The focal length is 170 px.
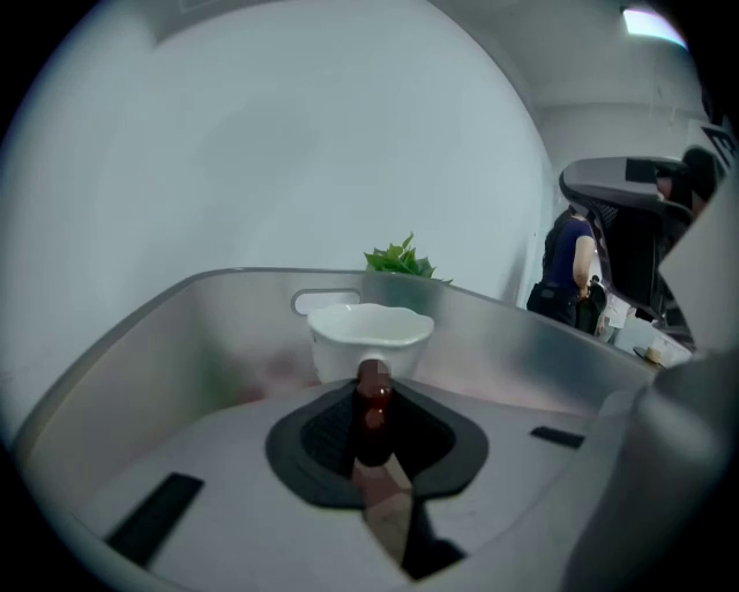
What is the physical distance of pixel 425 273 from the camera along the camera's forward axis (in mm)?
432

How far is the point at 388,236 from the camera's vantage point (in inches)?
18.08

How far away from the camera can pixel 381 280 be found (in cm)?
22.8

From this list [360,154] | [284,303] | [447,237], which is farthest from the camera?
[447,237]

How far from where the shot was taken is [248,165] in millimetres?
256

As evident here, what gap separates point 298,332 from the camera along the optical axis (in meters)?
0.19

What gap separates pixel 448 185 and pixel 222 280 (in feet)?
2.16

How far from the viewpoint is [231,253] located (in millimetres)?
295

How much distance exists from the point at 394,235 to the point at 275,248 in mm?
306

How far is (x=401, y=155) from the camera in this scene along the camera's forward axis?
39.9 cm

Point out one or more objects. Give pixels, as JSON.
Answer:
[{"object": "cup", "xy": [371, 335]}]

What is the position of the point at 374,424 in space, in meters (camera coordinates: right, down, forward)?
(0.002, 0.070, 0.081)

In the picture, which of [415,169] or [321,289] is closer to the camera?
[321,289]

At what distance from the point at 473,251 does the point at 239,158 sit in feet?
2.73

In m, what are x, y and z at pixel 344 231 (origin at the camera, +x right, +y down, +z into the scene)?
(-0.063, -0.152, 0.399)

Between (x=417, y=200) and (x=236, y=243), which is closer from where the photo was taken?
(x=236, y=243)

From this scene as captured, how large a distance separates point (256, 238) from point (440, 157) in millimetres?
590

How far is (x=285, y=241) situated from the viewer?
342mm
